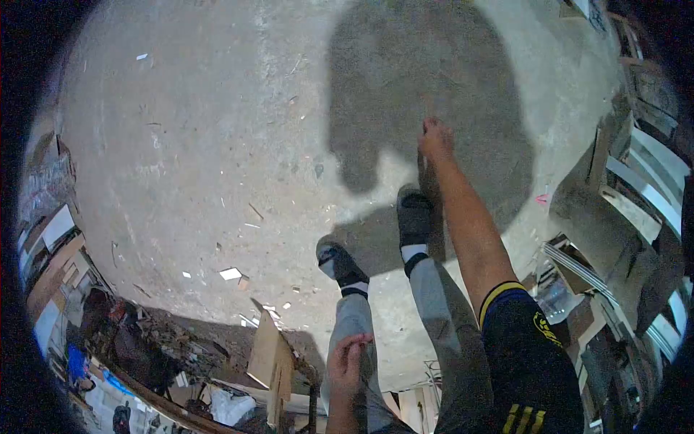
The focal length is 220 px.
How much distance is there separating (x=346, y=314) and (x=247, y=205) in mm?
488

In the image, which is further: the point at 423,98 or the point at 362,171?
the point at 362,171

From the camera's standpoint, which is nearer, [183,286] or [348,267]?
[348,267]

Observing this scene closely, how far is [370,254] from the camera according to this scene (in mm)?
796

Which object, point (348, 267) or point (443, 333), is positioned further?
point (348, 267)

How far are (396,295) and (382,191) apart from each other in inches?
20.70

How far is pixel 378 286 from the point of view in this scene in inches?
35.67

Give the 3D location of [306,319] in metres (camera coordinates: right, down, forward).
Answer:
(-0.269, 0.486, 1.048)

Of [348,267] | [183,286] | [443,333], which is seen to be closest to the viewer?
[443,333]

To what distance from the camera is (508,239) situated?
82.0 cm

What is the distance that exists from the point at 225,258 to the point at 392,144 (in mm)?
781

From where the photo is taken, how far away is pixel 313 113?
54.8 cm

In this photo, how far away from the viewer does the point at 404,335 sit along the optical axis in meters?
1.229

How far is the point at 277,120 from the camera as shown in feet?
1.797

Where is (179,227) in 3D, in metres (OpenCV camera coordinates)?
(-0.752, 0.013, 0.709)

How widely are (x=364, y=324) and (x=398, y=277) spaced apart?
27.6 centimetres

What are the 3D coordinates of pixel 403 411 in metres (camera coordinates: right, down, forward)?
(0.494, 2.076, 1.780)

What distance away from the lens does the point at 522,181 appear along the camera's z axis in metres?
0.665

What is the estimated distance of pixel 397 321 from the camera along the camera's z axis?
3.660 feet

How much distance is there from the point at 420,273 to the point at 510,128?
0.570m

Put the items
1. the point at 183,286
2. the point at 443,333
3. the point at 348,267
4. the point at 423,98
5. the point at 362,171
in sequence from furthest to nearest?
the point at 183,286, the point at 348,267, the point at 362,171, the point at 423,98, the point at 443,333

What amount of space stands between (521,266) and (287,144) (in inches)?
47.98

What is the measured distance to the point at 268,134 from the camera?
0.565m
